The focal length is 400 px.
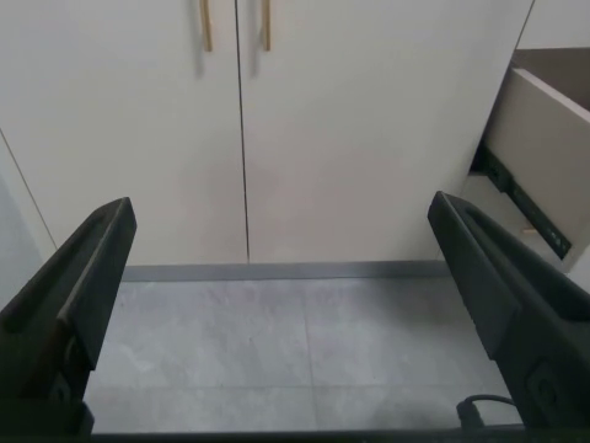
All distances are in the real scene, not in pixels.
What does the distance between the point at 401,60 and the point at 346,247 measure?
41.0 cm

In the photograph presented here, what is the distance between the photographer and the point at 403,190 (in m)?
0.80

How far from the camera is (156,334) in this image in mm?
878

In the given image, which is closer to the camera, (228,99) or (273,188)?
(228,99)

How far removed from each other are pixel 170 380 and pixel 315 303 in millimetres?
375

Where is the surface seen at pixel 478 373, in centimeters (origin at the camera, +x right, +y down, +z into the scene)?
(38.2, 31.8, 86.5)

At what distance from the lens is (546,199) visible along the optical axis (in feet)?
1.99

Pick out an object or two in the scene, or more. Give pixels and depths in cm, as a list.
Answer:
- cabinet doors [354,111]: 67.6 cm

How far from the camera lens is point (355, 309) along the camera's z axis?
0.96 m

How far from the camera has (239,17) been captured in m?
0.56

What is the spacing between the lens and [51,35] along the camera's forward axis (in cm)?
53.8

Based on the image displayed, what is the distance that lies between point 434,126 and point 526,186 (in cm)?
17.4

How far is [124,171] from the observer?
27.62 inches

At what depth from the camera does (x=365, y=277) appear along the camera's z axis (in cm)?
103.9

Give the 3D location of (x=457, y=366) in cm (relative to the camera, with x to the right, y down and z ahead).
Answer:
(34.3, 30.6, 87.3)

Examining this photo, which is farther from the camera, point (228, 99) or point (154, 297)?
point (154, 297)

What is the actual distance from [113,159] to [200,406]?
1.653ft

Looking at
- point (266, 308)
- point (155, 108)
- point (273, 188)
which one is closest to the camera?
point (155, 108)
